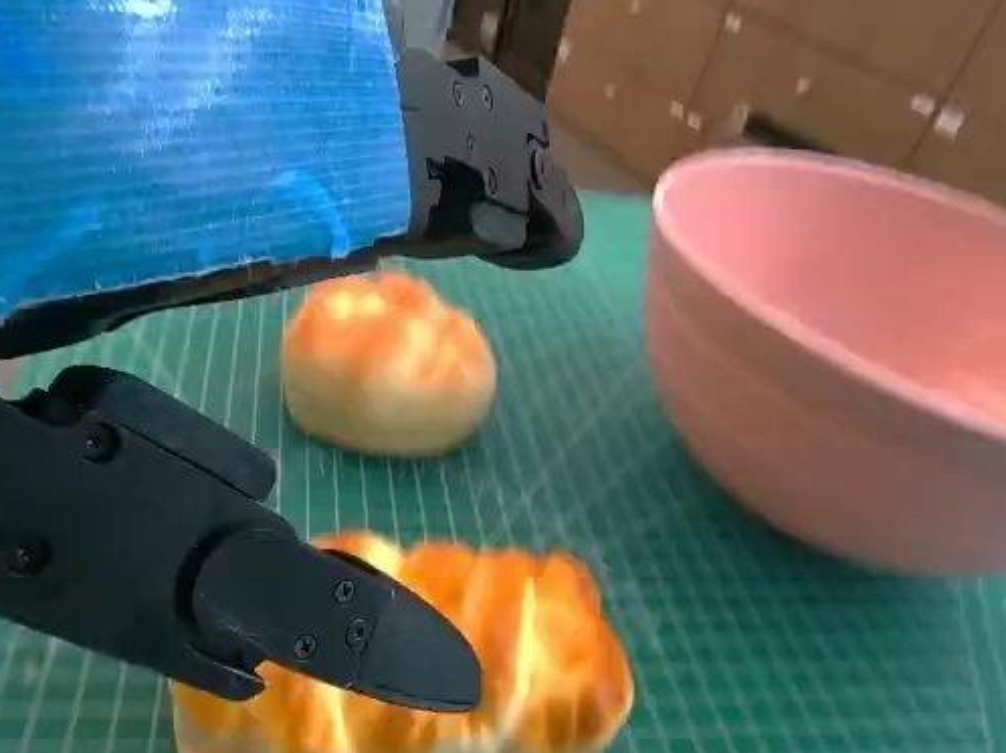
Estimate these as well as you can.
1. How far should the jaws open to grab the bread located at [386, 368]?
7.6cm.
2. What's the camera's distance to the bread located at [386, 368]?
26.5cm.
